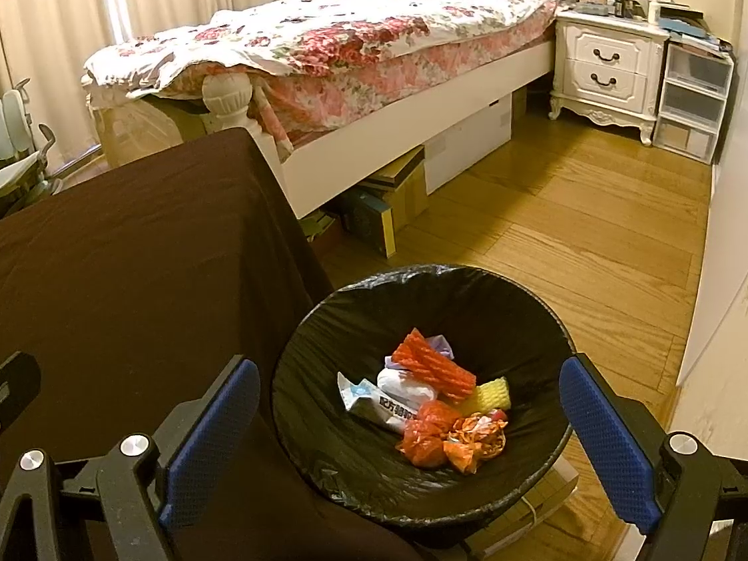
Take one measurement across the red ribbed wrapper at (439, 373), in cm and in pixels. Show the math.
Real size ≈ 8.5 cm
Edge pixels: (401, 343), (468, 396)
Apparent size = √((468 − 401)² + (396 − 343)²) = 85 px
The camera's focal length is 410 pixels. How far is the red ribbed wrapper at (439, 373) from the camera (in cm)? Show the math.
Distance = focal length × real size ÷ apparent size = 410 × 8.5 ÷ 85 = 41.0 cm
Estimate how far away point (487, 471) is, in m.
0.30
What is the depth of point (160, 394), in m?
0.18
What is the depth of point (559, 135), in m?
1.73
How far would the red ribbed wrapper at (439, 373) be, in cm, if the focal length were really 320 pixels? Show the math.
Distance = focal length × real size ÷ apparent size = 320 × 8.5 ÷ 85 = 32.0 cm
